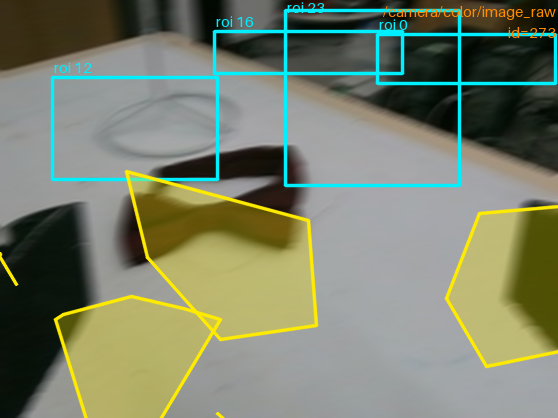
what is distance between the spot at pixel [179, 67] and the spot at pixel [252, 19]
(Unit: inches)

82.1 inches.

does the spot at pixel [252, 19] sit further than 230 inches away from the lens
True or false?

False.

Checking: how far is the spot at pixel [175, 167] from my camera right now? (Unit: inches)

13.9 inches.

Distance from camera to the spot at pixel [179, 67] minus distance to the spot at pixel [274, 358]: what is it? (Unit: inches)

13.4 inches.

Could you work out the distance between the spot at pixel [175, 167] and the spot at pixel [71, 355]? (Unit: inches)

6.7 inches.

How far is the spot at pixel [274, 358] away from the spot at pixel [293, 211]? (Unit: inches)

4.3 inches.

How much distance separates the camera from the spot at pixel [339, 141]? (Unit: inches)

16.2 inches.

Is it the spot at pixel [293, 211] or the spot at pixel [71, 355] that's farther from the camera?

The spot at pixel [293, 211].

